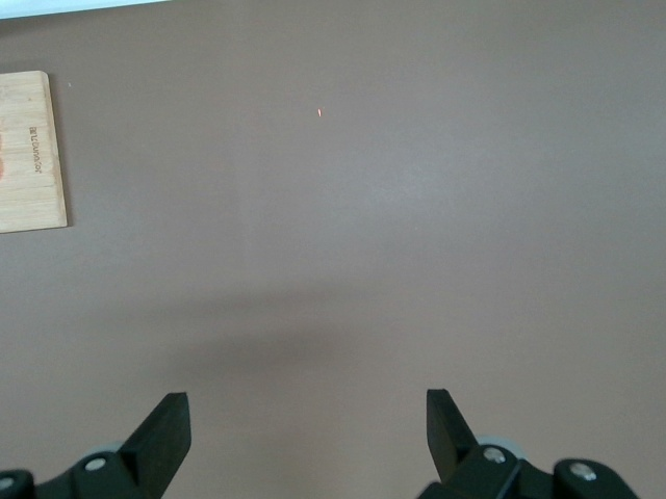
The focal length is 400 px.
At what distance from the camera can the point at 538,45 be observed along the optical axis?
603 mm

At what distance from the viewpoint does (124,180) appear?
63.5 centimetres

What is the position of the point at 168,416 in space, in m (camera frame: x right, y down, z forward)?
(-0.055, 0.054, 0.131)

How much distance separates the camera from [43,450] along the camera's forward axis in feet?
2.18

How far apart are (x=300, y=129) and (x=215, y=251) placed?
0.23m

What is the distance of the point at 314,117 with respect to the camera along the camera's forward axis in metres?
0.62

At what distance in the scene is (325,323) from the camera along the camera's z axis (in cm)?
63.8

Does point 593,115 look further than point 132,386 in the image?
No

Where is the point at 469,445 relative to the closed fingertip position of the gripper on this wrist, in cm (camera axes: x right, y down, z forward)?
(4.9, -0.5, -5.1)

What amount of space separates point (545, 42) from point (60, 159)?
30.50 inches

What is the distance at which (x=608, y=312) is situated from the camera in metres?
0.62

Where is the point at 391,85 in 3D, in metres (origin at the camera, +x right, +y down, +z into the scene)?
(0.086, -0.253, 0.613)

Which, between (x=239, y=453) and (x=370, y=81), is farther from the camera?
(x=239, y=453)

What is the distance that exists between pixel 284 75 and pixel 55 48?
1.194 ft

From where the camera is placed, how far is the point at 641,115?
604 mm

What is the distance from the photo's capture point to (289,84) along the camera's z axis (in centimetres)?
61.8

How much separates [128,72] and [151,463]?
0.67 meters

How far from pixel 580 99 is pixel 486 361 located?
0.43 meters

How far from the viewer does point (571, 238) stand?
618 mm

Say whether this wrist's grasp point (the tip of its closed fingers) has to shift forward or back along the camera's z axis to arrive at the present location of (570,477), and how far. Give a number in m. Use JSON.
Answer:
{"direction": "back", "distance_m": 0.068}

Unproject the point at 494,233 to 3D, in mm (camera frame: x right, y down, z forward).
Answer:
(246, -28, 622)

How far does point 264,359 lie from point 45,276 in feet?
1.25

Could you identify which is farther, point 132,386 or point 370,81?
point 132,386

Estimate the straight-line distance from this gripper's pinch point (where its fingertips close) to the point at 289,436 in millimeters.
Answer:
546

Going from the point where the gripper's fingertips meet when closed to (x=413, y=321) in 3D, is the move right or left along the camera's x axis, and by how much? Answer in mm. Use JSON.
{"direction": "right", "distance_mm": 133}
